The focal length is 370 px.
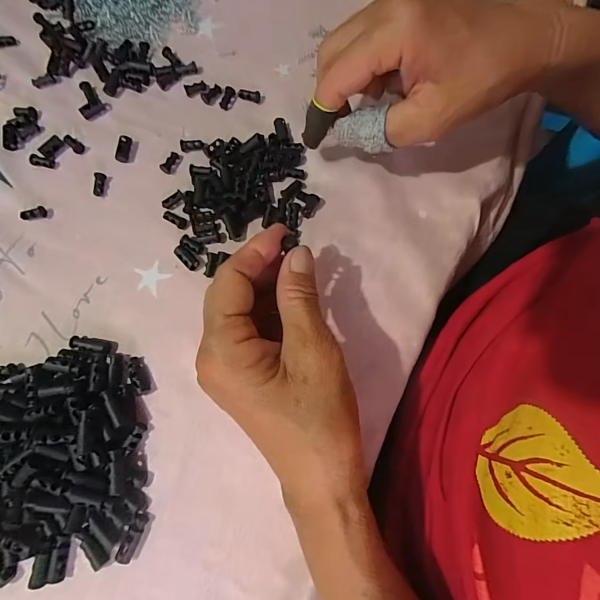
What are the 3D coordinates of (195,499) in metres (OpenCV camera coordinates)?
(-0.063, 0.120, 0.221)

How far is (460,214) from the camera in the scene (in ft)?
0.82

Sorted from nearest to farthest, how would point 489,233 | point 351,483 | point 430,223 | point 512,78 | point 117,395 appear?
point 351,483 → point 512,78 → point 117,395 → point 430,223 → point 489,233

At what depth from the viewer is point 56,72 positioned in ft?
0.97

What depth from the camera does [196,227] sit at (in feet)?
0.85

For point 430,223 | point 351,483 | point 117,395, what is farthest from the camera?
point 430,223

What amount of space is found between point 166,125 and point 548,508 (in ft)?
1.06

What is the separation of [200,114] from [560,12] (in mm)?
235

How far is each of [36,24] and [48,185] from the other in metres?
0.15

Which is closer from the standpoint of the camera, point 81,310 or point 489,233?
point 81,310

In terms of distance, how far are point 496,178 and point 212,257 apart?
20.8 centimetres

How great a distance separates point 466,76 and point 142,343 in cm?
24.8

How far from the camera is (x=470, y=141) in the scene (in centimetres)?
27.0

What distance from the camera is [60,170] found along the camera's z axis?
278 millimetres

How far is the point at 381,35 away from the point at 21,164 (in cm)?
27.3

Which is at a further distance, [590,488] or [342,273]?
[342,273]

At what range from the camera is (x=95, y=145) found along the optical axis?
0.922 ft

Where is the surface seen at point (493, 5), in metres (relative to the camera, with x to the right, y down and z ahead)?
(0.103, -0.157, 0.195)

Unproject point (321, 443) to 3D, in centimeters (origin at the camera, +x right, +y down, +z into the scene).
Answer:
(0.9, 6.2, 15.7)

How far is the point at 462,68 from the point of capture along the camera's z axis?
0.19 metres

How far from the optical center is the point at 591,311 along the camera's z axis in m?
0.17

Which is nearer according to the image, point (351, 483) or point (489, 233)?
point (351, 483)

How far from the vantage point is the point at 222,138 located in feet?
0.90
